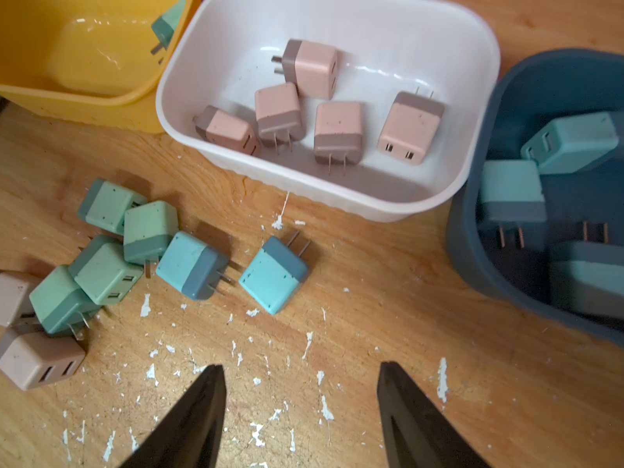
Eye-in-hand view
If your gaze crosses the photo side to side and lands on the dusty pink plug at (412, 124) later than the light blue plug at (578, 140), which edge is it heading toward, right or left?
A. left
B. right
A. left
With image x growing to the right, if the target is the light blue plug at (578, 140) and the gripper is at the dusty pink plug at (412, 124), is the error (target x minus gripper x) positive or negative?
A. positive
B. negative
A. positive
